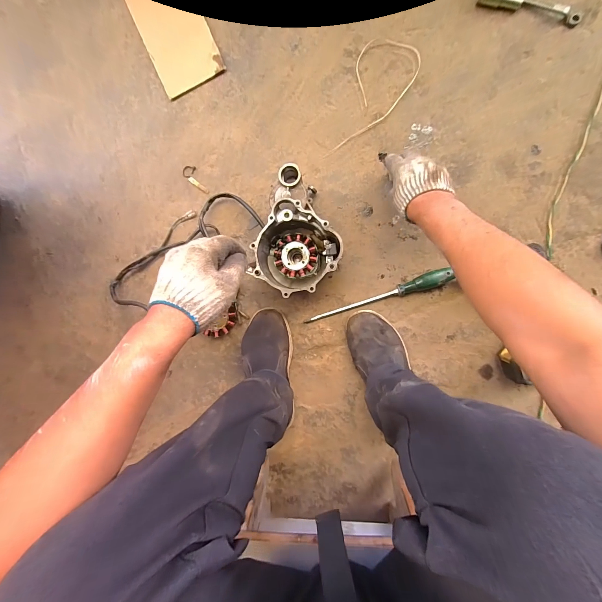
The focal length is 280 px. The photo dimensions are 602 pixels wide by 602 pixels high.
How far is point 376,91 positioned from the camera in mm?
563

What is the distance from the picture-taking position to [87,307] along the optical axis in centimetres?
63.5

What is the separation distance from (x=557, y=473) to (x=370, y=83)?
26.41 inches

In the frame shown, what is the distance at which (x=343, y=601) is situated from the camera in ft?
0.879

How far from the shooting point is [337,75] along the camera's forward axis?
0.566 m

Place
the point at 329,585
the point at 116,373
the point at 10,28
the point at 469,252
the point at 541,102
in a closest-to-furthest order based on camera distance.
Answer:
the point at 116,373 → the point at 329,585 → the point at 469,252 → the point at 541,102 → the point at 10,28

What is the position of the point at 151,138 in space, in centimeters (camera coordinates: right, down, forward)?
(-32.5, -35.3, 60.9)

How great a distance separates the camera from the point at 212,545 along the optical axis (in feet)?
0.687

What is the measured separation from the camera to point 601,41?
0.529 metres

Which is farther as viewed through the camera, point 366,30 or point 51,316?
point 51,316

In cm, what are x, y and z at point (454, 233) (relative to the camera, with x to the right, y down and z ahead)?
(20.7, -9.0, 37.7)

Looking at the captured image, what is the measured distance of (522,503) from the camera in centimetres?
14.8

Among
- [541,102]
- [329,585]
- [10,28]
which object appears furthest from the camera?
[10,28]

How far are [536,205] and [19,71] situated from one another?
3.793ft

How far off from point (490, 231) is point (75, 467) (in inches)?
19.15

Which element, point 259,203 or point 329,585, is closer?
point 329,585

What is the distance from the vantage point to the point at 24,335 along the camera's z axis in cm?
66.2

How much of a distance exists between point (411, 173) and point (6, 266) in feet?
2.923

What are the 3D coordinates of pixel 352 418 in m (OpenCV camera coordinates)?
(0.112, 0.256, 0.610)

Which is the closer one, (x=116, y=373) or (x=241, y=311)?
(x=116, y=373)

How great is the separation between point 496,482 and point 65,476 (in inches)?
12.03

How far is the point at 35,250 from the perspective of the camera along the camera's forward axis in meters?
0.636

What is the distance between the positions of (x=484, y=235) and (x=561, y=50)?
0.510m
